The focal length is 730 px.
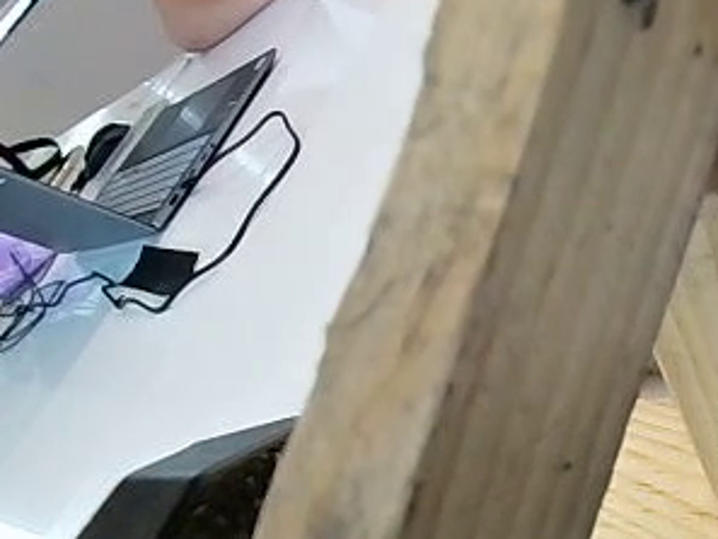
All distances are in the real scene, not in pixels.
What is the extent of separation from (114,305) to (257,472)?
0.689 meters

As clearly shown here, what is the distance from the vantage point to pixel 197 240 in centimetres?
67.3

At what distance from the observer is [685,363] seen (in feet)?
0.378

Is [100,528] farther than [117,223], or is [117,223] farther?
[117,223]

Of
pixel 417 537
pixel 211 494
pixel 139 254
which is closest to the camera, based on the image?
pixel 417 537

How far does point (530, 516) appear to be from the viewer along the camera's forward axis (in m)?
0.061

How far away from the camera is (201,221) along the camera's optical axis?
697mm

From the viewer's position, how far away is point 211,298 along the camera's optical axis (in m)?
0.566

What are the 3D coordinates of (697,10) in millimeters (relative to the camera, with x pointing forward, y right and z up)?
(64, 30, 23)

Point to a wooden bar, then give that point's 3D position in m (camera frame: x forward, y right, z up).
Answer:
(484, 366), at (0.054, 0.009, -0.007)

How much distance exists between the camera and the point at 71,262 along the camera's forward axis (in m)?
0.979

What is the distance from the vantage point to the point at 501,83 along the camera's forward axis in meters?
0.057

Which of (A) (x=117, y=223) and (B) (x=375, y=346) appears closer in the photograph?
(B) (x=375, y=346)

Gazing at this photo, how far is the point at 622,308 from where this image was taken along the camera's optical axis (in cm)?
6.5

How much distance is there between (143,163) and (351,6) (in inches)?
13.90

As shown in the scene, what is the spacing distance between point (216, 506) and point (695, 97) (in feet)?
0.199

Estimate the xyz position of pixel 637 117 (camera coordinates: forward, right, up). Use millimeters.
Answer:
(62, 24, 13)

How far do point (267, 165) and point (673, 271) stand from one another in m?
0.604
